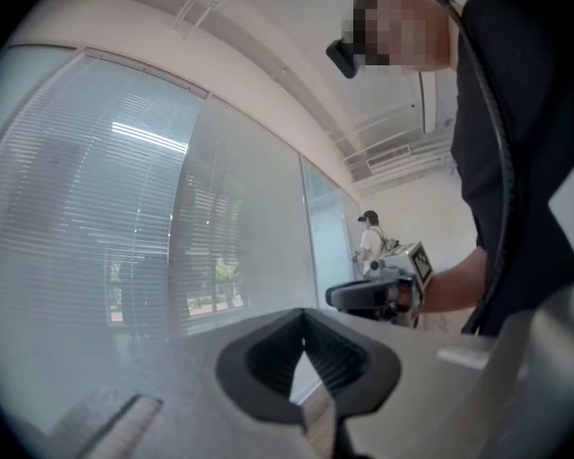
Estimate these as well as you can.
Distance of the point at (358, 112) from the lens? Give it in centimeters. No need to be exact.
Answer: 193 cm
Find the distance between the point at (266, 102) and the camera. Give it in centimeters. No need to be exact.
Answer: 128 cm
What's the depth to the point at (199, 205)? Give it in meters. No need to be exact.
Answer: 0.68 m
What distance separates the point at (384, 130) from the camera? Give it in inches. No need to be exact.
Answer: 84 in
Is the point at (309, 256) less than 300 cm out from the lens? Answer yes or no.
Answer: yes
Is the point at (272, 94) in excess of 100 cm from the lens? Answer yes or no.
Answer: yes
